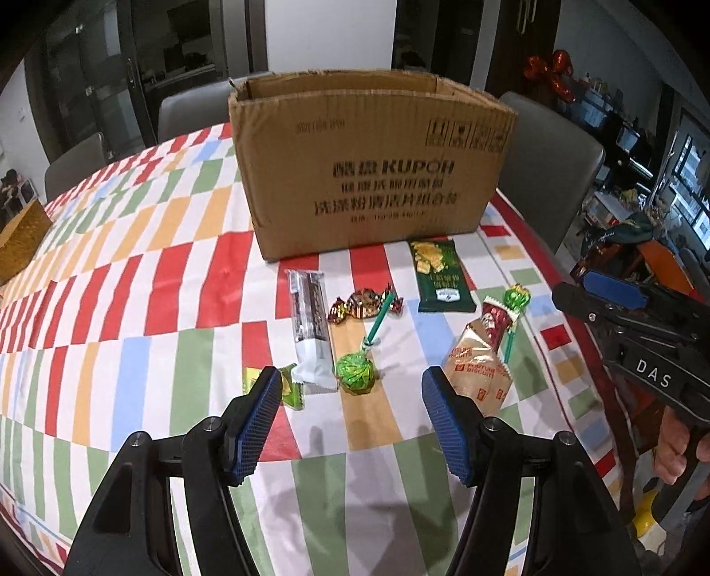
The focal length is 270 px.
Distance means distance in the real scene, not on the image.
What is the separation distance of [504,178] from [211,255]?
2.461 feet

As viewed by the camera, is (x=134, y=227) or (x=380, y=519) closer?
(x=380, y=519)

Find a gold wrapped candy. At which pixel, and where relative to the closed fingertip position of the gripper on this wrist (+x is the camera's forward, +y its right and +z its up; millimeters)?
(364, 304), offset (75, 10, 33)

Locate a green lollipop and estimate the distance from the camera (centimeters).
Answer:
[355, 377], 17.3 centimeters

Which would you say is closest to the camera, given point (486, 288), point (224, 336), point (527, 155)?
point (224, 336)

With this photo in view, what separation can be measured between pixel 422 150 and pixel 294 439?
228 millimetres

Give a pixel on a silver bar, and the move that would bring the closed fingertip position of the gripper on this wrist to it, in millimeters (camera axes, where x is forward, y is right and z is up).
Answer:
[311, 328], offset (63, -29, 15)

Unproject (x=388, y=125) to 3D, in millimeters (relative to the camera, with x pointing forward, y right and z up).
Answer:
(158, 26, 121)

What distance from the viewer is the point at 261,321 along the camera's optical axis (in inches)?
8.38

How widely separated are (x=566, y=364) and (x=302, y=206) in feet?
0.911

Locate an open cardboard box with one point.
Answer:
(373, 169)

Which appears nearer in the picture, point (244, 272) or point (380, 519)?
point (380, 519)

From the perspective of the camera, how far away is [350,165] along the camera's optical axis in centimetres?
18.1

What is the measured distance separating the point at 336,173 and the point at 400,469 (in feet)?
0.695

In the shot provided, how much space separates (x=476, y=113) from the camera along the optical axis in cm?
15.5

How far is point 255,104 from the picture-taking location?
0.126 metres

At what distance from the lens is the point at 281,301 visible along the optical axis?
22.5cm

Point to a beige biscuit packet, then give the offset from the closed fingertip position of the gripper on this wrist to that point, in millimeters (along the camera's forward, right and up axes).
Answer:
(479, 368), offset (23, 80, -7)

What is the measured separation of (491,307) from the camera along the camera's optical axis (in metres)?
0.211

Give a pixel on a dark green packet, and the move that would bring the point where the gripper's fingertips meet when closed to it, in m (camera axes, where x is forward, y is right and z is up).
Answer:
[442, 277], offset (0.100, 0.080, 0.056)

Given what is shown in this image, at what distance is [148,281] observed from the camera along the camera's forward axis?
0.233m

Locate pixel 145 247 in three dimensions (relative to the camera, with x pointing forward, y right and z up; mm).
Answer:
(263, -255, 67)

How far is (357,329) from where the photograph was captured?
0.212m
